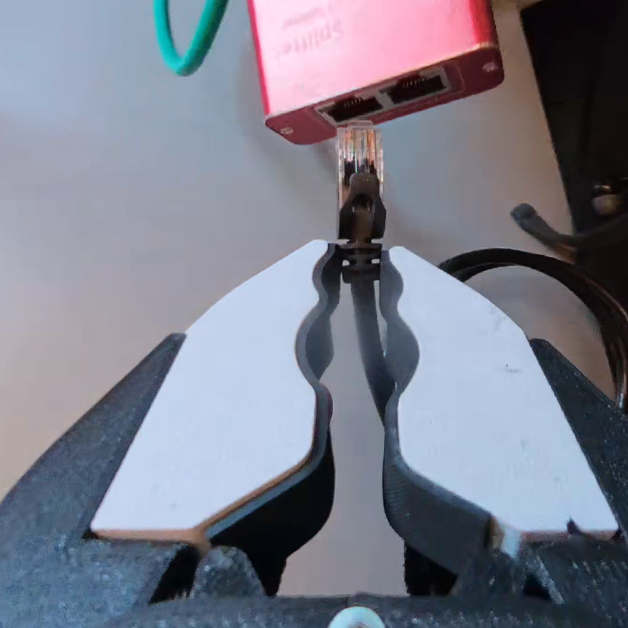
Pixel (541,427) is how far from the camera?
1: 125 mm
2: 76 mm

2

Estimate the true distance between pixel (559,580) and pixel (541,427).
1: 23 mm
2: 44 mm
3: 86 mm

1

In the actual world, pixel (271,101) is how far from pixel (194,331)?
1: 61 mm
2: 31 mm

1

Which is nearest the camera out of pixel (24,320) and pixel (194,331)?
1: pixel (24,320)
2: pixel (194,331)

2

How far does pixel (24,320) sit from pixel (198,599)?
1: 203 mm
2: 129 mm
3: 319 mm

1

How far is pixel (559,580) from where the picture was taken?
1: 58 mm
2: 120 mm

1

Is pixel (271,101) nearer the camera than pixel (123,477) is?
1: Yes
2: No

2

